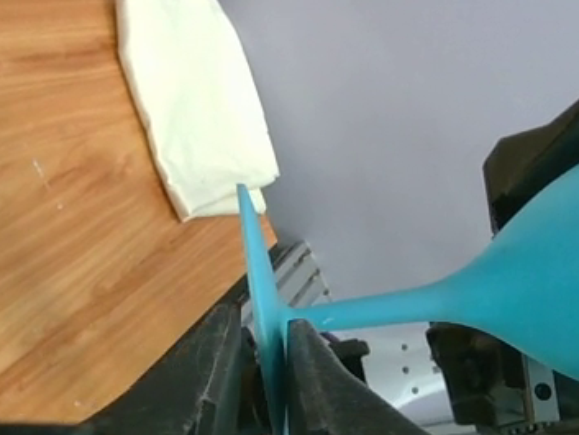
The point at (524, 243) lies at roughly 16 cm from the camera.
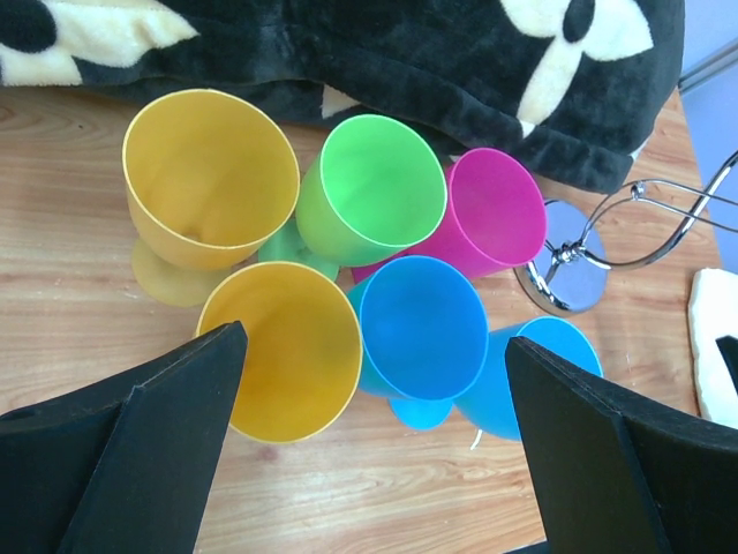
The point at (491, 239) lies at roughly 34 cm from the camera.
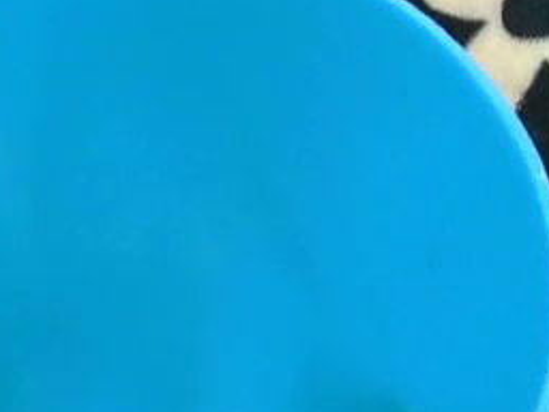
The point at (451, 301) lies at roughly 10 cm from the camera.
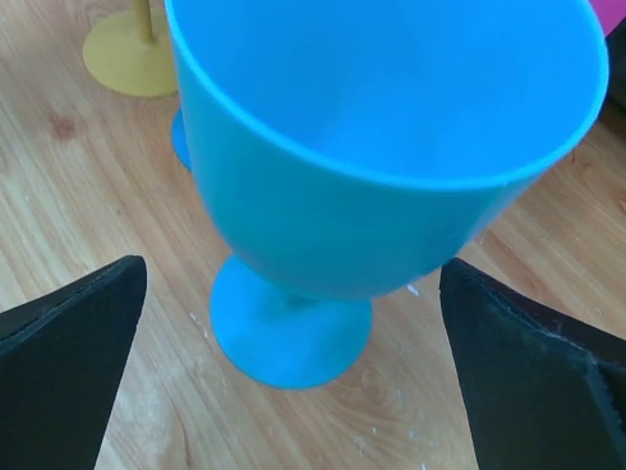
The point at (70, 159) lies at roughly 25 cm from the camera.
